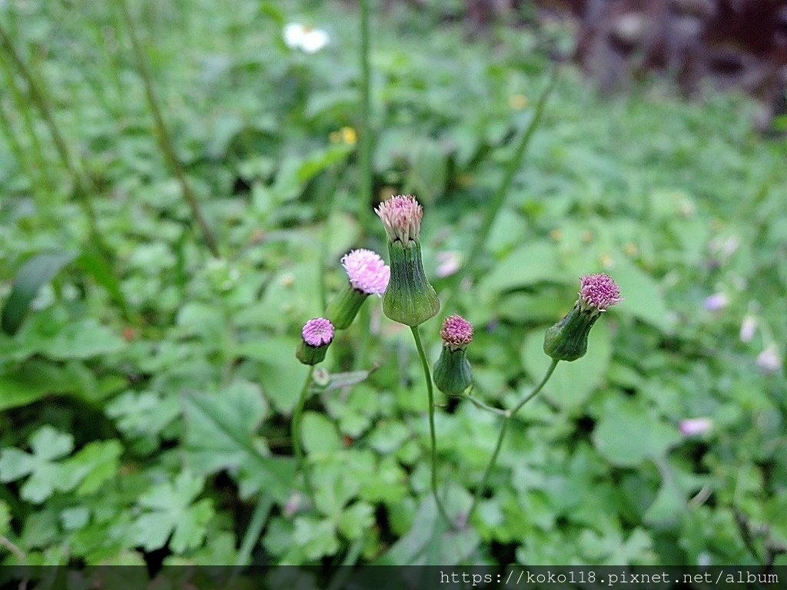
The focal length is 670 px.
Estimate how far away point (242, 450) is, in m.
0.10
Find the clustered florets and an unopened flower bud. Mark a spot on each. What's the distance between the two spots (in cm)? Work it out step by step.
Clustered florets: pixel (401, 218), depth ≈ 6.6 cm
Unopened flower bud: pixel (405, 264), depth ≈ 6.9 cm
Difference across the image ≈ 0.4 cm
Depth difference = 6.9 − 6.6 = 0.3 cm
Straight-line distance = √(difference across the image² + depth difference²) = √(0.4² + 0.3²) = 0.5 cm
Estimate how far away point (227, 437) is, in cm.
9.9
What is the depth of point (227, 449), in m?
0.10
